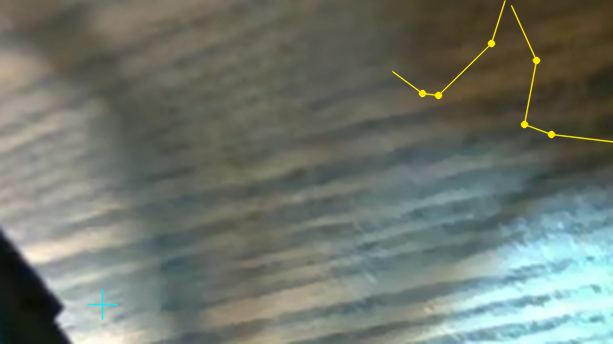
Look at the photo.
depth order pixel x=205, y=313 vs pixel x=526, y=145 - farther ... Pixel x=205, y=313.
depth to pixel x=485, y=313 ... 9.0 cm.
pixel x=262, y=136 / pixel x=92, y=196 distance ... 2.5 cm.
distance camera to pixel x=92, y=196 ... 9.7 cm.
